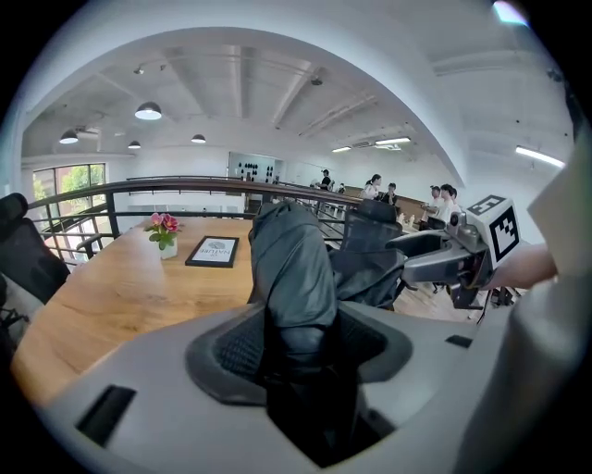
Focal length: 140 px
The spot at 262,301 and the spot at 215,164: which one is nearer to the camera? the spot at 262,301
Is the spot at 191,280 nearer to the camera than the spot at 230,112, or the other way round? the spot at 191,280
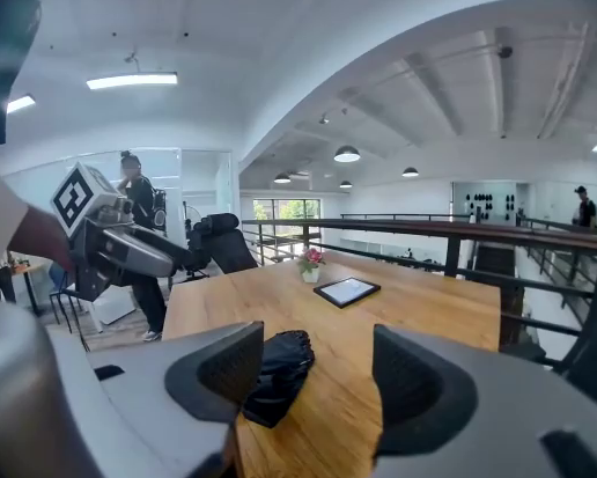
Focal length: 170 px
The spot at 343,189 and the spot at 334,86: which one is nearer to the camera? the spot at 334,86
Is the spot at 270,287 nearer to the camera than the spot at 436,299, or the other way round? the spot at 436,299
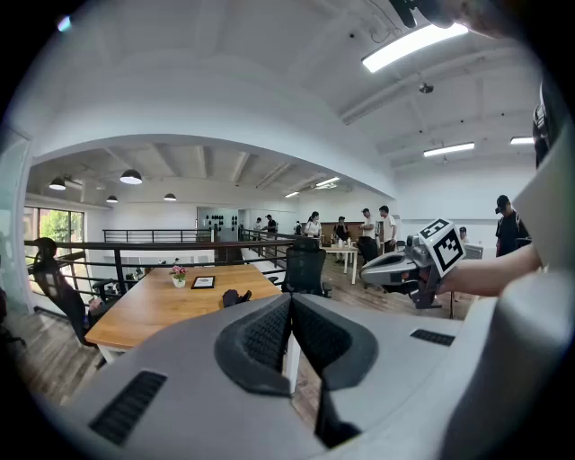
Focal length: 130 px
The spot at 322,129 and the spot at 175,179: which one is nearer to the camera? the spot at 322,129
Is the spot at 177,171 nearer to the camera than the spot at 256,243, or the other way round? the spot at 256,243
